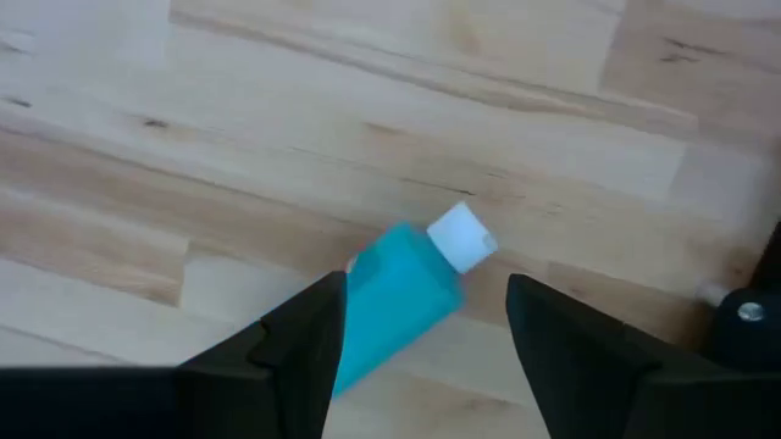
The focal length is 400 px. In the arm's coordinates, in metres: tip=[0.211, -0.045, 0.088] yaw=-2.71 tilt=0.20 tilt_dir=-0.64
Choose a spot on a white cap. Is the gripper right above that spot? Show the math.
White cap: pixel (461, 238)
Going straight down, the gripper lands at: (430, 219)
Offset right in the image ≈ 0.017 m
Offset up in the image ≈ -0.009 m
Image right, in the arm's axes = (cos(yaw), sin(yaw)) = (cos(-2.71), sin(-2.71)) = (-0.908, -0.418)
Image up, in the arm's axes = (-sin(yaw), cos(yaw)) = (0.418, -0.908)
Move = offset right × image right + offset up × image up = 0.017 × (-0.908, -0.418) + (-0.009) × (0.418, -0.908) = (-0.019, 0.001) m
New position = tip + move = (0.211, -0.045) + (-0.019, 0.001) = (0.192, -0.044) m
Distance to move = √((-0.019)² + 0.001²) = 0.019 m
Lined up (within 0.02 m)? 0.019 < 0.02, so yes
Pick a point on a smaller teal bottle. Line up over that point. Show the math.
Smaller teal bottle: pixel (405, 293)
Going straight down, the gripper lands at: (430, 219)
Offset right in the image ≈ -0.011 m
Offset up in the image ≈ -0.028 m
Image right, in the arm's axes = (cos(yaw), sin(yaw)) = (cos(-2.71), sin(-2.71)) = (-0.908, -0.418)
Image up, in the arm's axes = (-sin(yaw), cos(yaw)) = (0.418, -0.908)
Move = offset right × image right + offset up × image up = -0.011 × (-0.908, -0.418) + (-0.028) × (0.418, -0.908) = (-0.002, 0.030) m
New position = tip + move = (0.211, -0.045) + (-0.002, 0.030) = (0.209, -0.015) m
Distance to move = √((-0.002)² + 0.030²) = 0.030 m
Lined up before the move (within 0.02 m)? 0.030 ≥ 0.02, so no
